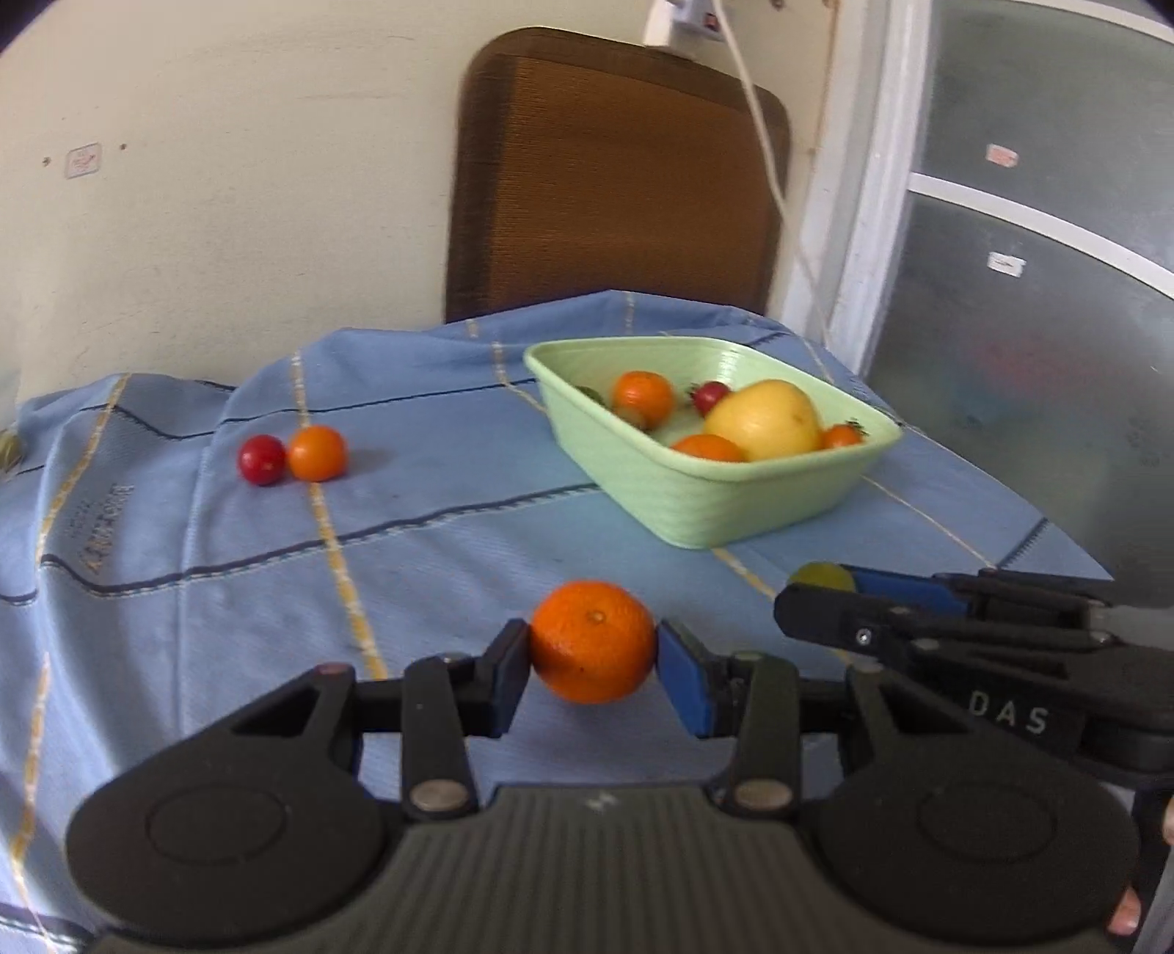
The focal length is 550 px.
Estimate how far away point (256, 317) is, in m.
0.35
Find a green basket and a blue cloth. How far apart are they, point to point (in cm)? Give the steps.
Green basket: at (705, 500), depth ≈ 21.3 cm
Blue cloth: at (456, 514), depth ≈ 24.1 cm
Offset across the image ≈ 10.7 cm
Depth offset = 24.1 - 21.3 = 2.8 cm
Distance = √(offset across the image² + depth offset²) = √(10.7² + 2.8²) = 11.1 cm
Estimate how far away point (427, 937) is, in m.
0.04
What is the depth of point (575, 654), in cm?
13.3
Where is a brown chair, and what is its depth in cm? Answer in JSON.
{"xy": [617, 169], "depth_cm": 41.4}
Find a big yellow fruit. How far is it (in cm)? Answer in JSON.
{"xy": [764, 419], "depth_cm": 24.9}
